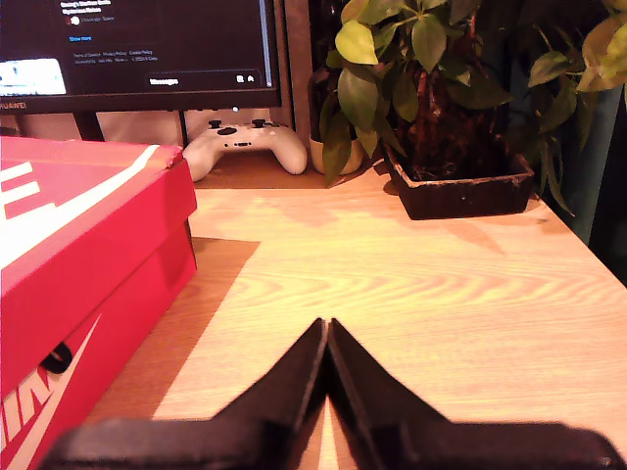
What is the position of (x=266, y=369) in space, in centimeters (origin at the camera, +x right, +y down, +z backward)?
(-3.5, 9.0, -29.8)

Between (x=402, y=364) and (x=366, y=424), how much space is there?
22.8 cm

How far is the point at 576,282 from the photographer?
13.98 inches

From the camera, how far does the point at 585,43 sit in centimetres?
34.5

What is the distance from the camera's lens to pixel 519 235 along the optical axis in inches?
16.43

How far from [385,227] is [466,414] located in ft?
0.71

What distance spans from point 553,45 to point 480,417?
0.998 feet

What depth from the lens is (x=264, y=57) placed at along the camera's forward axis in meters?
0.41

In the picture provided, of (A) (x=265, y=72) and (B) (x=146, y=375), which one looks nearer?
(B) (x=146, y=375)

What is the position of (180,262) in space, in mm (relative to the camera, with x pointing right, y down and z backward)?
(-112, 23, -360)

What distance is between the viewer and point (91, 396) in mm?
271

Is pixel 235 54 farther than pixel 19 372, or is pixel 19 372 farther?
pixel 235 54

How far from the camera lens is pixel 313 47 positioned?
0.51 metres

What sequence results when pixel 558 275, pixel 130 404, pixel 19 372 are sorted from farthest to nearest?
1. pixel 558 275
2. pixel 130 404
3. pixel 19 372

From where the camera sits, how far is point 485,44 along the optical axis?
1.275 feet

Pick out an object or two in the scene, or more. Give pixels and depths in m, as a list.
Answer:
- potted plant (451,117): 0.472 m
- shoebox (89,265): 0.245 m
- white game controller (245,146): 0.573 m

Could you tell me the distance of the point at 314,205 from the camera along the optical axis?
1.621ft

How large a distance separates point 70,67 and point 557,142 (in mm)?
490
